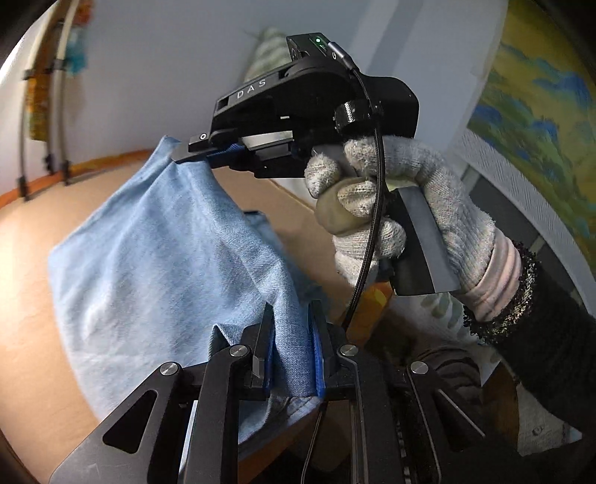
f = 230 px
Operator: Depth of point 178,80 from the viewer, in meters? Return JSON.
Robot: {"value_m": 0.389}
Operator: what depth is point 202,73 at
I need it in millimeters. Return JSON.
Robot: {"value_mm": 415}
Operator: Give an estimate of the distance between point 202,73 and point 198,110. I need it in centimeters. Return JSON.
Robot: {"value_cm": 11.3}
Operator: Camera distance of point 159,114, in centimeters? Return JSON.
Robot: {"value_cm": 42.7}
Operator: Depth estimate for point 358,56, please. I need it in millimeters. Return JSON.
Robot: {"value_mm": 617}
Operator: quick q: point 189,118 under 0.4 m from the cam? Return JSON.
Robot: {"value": false}
